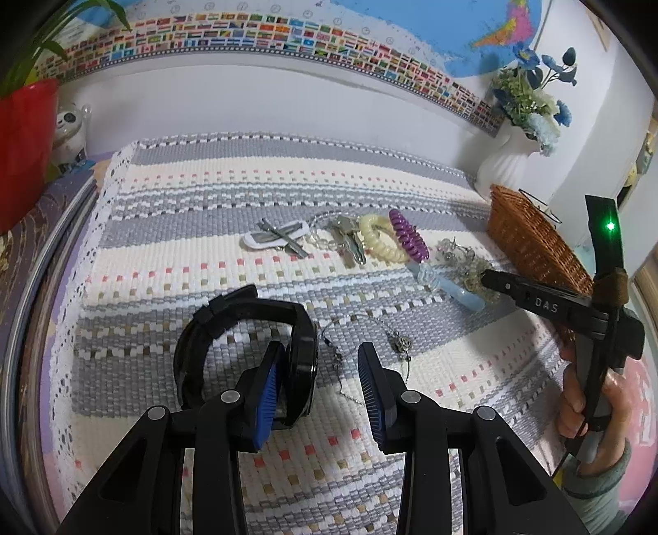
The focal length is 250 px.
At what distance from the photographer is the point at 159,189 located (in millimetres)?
191

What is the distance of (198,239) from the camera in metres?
0.17

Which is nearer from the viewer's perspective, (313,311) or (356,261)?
(313,311)

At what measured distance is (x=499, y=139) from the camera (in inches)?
15.87

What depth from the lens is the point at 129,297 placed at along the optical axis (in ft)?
0.42

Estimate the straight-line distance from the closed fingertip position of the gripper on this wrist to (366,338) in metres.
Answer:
0.04

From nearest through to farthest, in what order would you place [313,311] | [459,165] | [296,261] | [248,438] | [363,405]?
[248,438] < [363,405] < [313,311] < [296,261] < [459,165]

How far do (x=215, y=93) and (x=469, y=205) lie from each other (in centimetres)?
42.0

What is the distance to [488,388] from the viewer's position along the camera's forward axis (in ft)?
0.50

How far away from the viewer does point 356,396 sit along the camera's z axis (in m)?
0.13

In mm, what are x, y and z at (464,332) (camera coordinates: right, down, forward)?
(115, 41, 182)

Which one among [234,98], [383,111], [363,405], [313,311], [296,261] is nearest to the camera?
[363,405]

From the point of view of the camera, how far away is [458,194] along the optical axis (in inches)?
14.84

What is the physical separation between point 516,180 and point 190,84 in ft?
1.86

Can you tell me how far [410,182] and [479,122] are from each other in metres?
0.27

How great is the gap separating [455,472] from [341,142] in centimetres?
39.4

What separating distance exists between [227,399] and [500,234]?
0.36 m

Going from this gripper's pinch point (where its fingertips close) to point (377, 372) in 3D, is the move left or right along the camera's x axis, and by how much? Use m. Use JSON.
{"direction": "right", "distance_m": 0.020}

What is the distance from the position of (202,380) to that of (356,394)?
0.275 ft

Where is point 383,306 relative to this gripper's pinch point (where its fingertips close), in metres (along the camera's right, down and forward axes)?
(0.043, -0.017, 0.047)

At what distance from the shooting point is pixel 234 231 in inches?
7.34

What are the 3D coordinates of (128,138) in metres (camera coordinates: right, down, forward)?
(-0.272, -0.199, 0.231)

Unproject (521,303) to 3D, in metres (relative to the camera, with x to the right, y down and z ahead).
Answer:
(0.152, 0.017, 0.151)

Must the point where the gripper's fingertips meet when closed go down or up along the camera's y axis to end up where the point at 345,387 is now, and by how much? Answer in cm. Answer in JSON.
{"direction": "down", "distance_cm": 2.4}

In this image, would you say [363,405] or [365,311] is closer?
[363,405]

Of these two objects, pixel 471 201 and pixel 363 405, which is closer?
pixel 363 405

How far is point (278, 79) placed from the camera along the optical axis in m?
0.25
